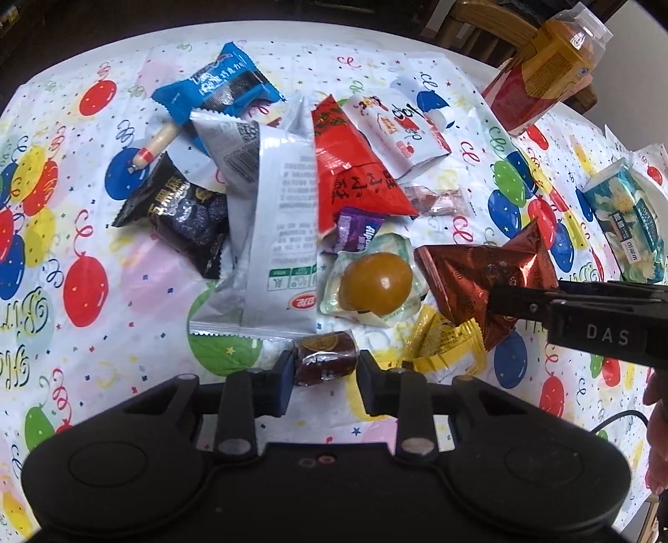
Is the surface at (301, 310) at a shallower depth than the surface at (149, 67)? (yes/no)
yes

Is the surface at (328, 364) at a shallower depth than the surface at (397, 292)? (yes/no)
yes

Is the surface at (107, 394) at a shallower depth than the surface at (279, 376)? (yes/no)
no

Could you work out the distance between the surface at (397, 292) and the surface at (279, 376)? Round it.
about 9 cm

